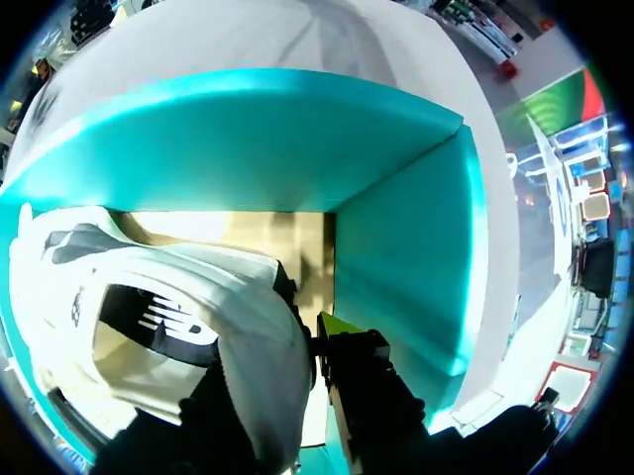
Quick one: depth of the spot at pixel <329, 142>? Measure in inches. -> Roughly 2.4 in.
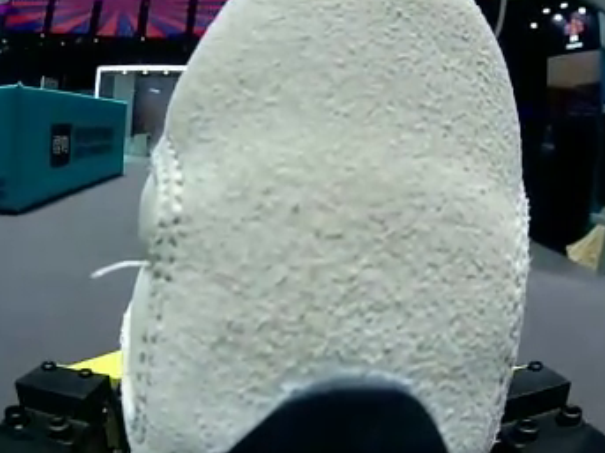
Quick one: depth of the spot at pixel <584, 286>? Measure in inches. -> Roughly 10.6 in.
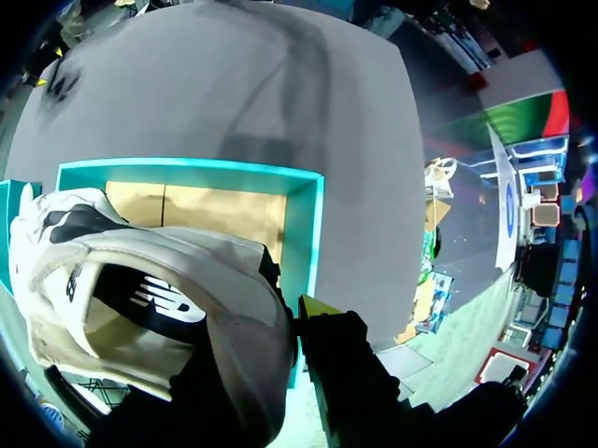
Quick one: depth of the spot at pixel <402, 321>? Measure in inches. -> Roughly 17.1 in.
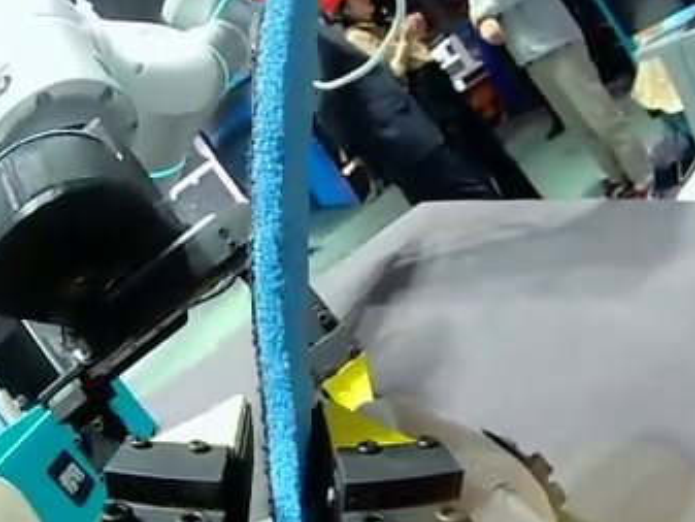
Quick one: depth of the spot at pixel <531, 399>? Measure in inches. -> Roughly 9.5 in.
